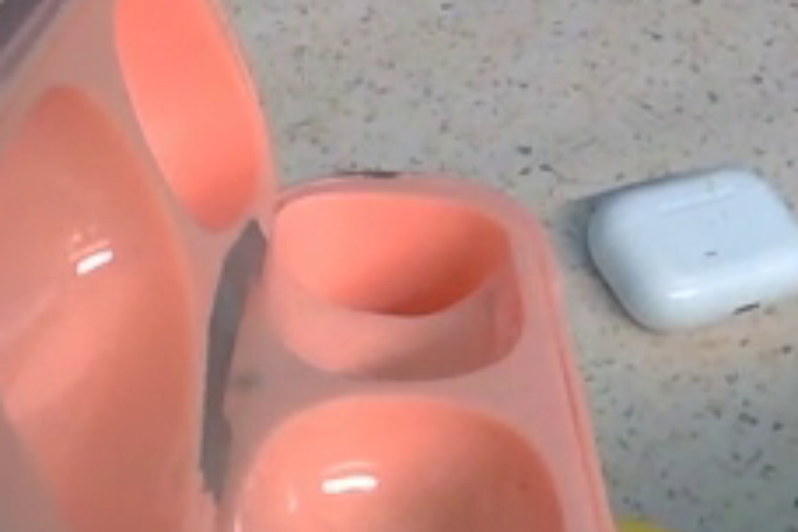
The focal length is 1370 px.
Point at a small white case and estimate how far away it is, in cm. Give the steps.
Position in the image: (698, 250)
Endpoints: (602, 278), (791, 214)
Size in the image = √((791 - 602)² + (278 - 214)²) = 200 px
Actual size ≈ 5.8 cm
Depth = focal length × actual size / size in the image = 1370 × 5.8 / 200 = 39.7 cm
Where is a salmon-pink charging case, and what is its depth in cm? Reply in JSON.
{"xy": [92, 407], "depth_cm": 6.2}
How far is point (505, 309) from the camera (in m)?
0.08
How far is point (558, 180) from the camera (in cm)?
41.0
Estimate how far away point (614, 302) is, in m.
0.38
